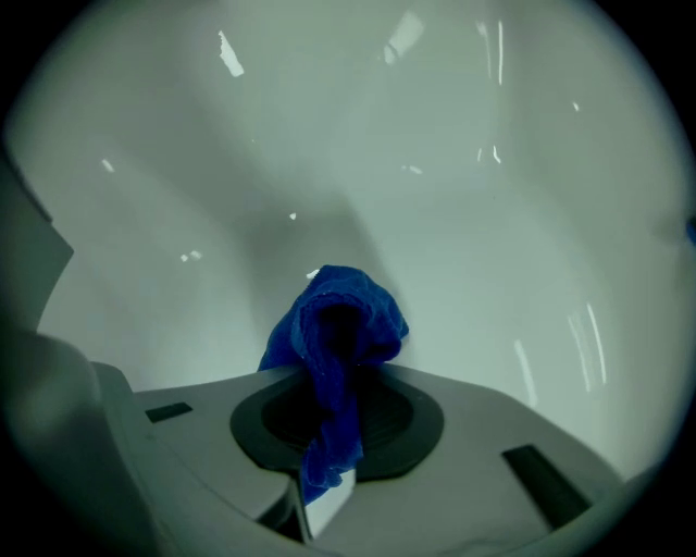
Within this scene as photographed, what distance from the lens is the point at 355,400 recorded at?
3.50 inches

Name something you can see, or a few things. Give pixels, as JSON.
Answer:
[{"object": "blue cloth", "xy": [338, 324]}]
